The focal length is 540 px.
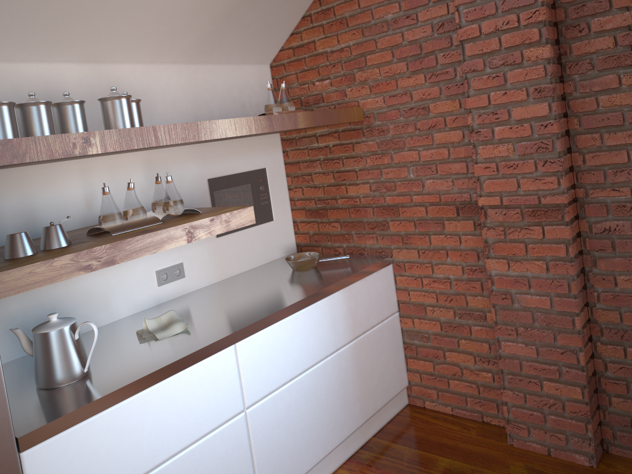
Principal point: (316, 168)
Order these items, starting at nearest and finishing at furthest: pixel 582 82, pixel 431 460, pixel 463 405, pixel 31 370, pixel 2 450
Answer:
pixel 2 450 < pixel 31 370 < pixel 582 82 < pixel 431 460 < pixel 463 405

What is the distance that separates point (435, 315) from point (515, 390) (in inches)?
20.9

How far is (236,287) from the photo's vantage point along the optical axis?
2814 mm

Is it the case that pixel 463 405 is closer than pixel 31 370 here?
No

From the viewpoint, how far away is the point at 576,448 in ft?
7.83

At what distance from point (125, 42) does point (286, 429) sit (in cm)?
189

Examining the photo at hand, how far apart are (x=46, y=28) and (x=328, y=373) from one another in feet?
6.43

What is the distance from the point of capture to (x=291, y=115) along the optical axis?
257 cm

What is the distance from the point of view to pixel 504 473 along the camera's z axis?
2.40 m

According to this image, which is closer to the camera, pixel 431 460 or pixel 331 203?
pixel 431 460

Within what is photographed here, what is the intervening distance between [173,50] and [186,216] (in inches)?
37.9

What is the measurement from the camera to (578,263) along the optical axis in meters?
2.34

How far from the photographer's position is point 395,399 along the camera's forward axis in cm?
300

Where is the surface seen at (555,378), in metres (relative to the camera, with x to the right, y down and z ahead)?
(1.07, 0.93, 2.41)

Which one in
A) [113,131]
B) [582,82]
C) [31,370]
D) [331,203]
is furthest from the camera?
[331,203]

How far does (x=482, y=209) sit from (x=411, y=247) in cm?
57

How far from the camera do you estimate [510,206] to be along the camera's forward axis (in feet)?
8.00

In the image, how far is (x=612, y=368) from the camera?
7.78 ft

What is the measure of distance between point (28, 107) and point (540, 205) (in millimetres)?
2061

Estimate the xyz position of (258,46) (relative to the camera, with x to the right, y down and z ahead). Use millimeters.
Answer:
(-336, -718, 3192)

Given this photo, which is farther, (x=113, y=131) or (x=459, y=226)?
(x=459, y=226)

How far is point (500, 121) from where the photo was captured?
7.92 ft

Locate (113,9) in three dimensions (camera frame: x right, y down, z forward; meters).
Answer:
(-0.87, -0.69, 2.34)
